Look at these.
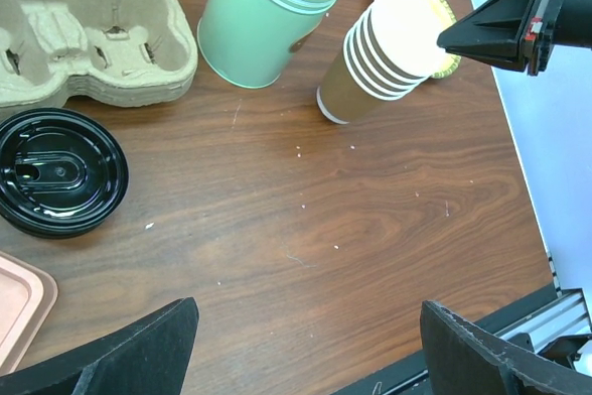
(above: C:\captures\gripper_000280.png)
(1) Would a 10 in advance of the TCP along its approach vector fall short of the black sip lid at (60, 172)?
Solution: no
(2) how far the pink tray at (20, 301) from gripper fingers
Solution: 11.1 in
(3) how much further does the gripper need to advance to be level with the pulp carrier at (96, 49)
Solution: 11.3 in
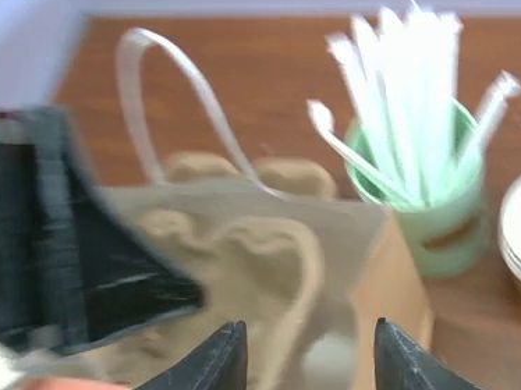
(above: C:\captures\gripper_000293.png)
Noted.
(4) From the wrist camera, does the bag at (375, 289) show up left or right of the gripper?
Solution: right
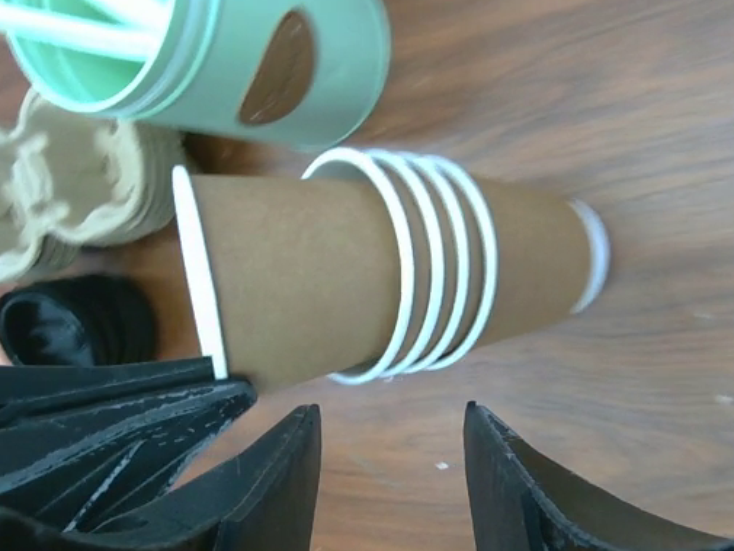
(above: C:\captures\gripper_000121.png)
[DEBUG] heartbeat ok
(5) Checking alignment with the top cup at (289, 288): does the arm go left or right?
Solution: left
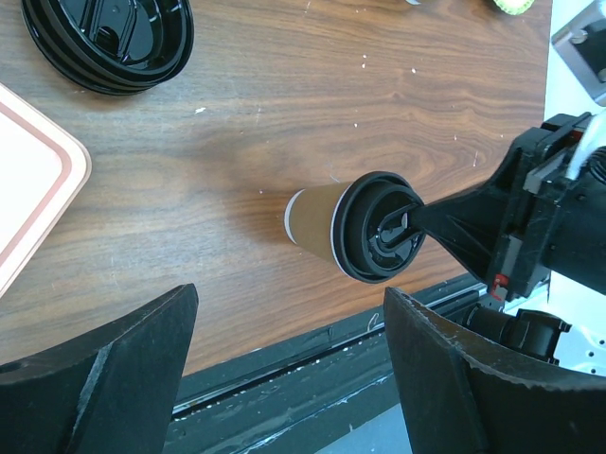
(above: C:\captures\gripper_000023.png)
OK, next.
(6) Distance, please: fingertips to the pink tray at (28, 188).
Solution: 7.6 in
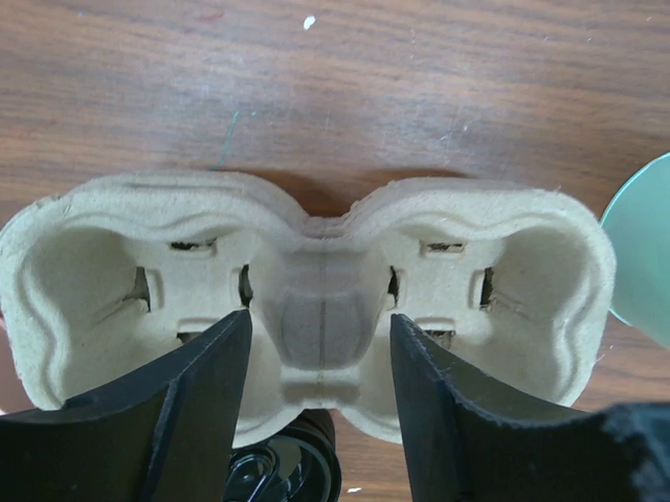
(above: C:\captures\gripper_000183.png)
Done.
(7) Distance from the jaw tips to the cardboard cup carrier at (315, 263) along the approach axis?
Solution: 0.5 in
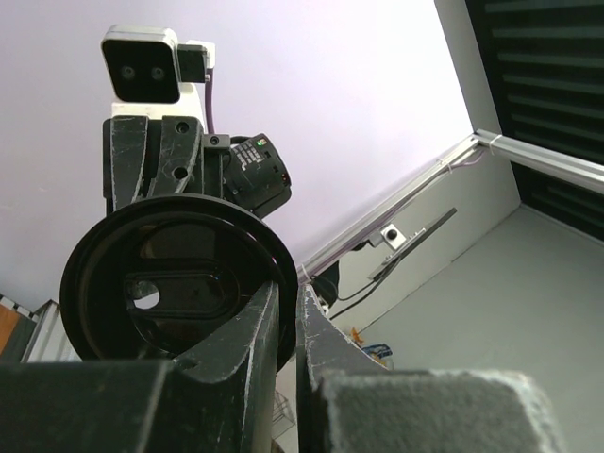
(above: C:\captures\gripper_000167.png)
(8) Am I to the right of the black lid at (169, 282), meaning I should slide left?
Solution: yes
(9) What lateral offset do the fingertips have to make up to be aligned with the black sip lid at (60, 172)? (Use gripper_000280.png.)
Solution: left: 7.8 in
